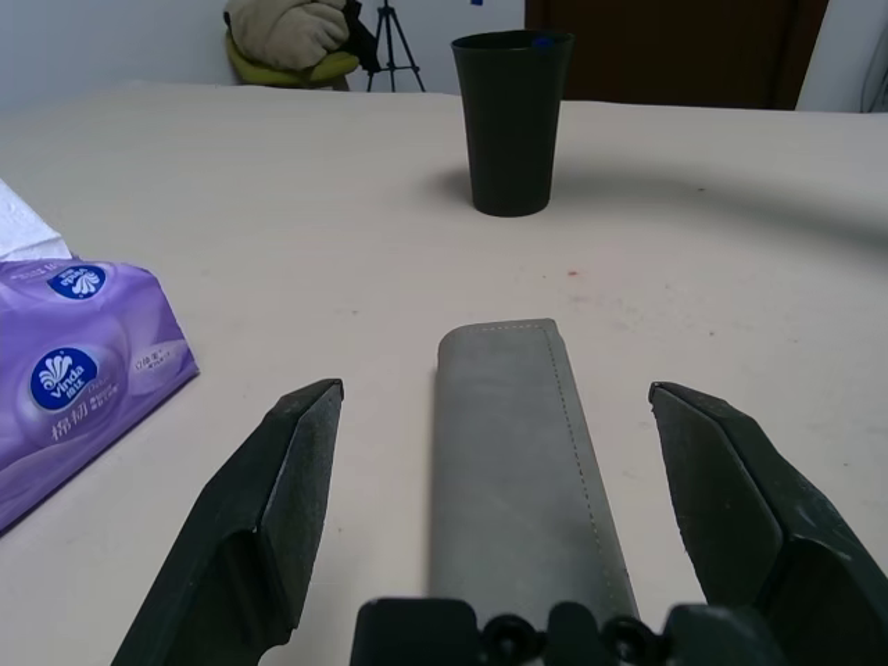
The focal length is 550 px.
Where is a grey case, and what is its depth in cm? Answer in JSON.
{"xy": [525, 541], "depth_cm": 16.3}
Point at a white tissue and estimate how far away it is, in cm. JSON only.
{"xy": [25, 236], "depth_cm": 24.3}
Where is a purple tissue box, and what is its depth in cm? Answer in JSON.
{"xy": [93, 347], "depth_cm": 22.5}
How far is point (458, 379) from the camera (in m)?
0.22
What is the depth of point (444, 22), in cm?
219.8
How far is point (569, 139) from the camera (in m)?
0.55
